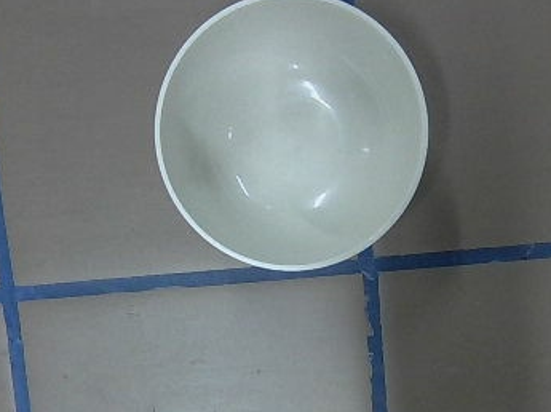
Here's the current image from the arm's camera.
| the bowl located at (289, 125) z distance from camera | 46.8 cm |
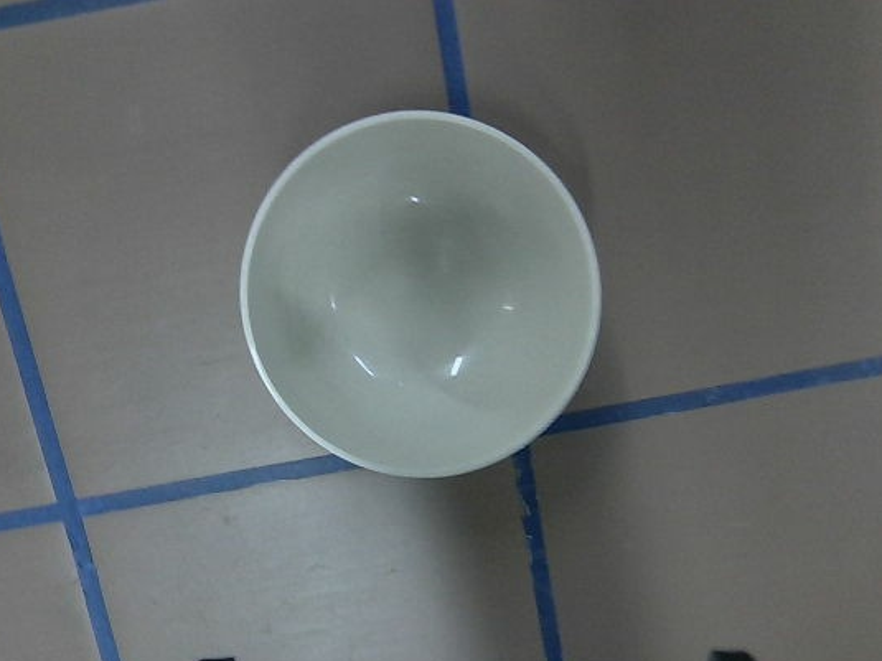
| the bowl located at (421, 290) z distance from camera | 39.7 cm |
